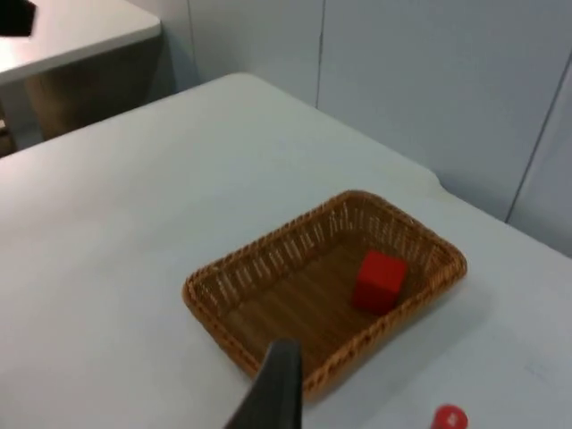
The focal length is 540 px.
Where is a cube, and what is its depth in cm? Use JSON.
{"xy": [380, 279], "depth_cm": 60.2}
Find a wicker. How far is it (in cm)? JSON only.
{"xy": [284, 286], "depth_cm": 66.5}
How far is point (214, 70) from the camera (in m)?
1.24
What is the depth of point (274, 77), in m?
1.09
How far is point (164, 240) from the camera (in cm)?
73.7
